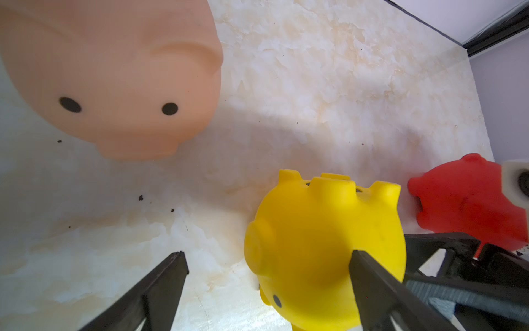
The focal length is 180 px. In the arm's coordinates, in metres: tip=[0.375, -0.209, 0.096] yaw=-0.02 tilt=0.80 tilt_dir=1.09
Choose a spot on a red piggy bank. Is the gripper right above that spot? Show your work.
Red piggy bank: at (463, 200)
Spot straight below the gripper: (228, 238)
Gap right in the picture ≈ 0.272 m
Gap up in the picture ≈ 0.029 m
Picture right, in the arm's axes = (cos(yaw), sin(yaw)) = (cos(-0.02), sin(-0.02)) = (1.000, -0.020)
Picture up, in the arm's axes = (-sin(yaw), cos(yaw)) = (0.020, 1.000)
Move = gap right · picture right + gap up · picture up = 0.272 · (1.000, -0.020) + 0.029 · (0.020, 1.000) = (0.273, 0.024) m
Goal = tip + move = (0.375, -0.209) + (0.273, 0.024) = (0.648, -0.185) m
Length of the move = √(0.273² + 0.024²) = 0.274 m
Lined up (within 0.02 m)? 0.274 ≥ 0.02, so no
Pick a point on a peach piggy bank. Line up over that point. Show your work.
Peach piggy bank: at (114, 72)
Spot straight below the gripper: (228, 238)
Gap right in the picture ≈ -0.073 m
Gap up in the picture ≈ 0.079 m
Picture right, in the arm's axes = (cos(yaw), sin(yaw)) = (cos(-0.02), sin(-0.02)) = (1.000, -0.020)
Picture up, in the arm's axes = (-sin(yaw), cos(yaw)) = (0.020, 1.000)
Move = gap right · picture right + gap up · picture up = -0.073 · (1.000, -0.020) + 0.079 · (0.020, 1.000) = (-0.071, 0.080) m
Goal = tip + move = (0.375, -0.209) + (-0.071, 0.080) = (0.304, -0.129) m
Length of the move = √((-0.071)² + 0.080²) = 0.107 m
Lined up to begin with (within 0.02 m)? 0.107 ≥ 0.02, so no
